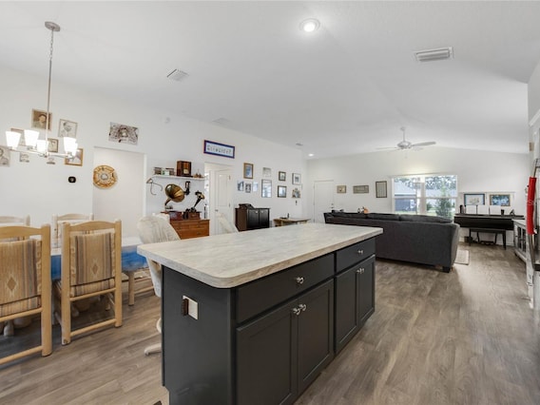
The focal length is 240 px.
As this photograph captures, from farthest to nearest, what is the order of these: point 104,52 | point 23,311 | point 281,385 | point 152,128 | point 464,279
point 152,128
point 464,279
point 104,52
point 23,311
point 281,385

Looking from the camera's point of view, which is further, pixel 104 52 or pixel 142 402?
pixel 104 52

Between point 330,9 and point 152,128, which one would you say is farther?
point 152,128

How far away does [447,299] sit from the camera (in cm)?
305

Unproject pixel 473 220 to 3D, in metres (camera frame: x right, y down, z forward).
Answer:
(5.45, 0.47, 6.76)

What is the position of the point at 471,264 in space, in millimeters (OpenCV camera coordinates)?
(3781, 1176, 4754)

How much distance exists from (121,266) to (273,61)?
115 inches

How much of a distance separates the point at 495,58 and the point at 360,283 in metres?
2.74

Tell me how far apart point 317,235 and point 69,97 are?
4289mm

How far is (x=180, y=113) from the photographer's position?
485 cm

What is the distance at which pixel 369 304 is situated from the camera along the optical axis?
234cm

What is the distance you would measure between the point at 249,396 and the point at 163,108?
16.0 ft

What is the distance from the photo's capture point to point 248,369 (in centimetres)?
105

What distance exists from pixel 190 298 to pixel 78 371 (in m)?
1.30

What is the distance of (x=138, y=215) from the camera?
5130 millimetres

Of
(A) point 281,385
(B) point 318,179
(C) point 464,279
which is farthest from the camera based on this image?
(B) point 318,179

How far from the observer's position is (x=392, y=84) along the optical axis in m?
3.48

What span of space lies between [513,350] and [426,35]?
2832 millimetres

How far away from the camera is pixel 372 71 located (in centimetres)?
320

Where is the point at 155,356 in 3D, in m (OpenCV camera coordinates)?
(-0.91, 1.21, 1.84)

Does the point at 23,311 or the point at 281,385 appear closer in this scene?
the point at 281,385

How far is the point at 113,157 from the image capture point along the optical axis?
5.08 m

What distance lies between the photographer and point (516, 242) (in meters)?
5.47
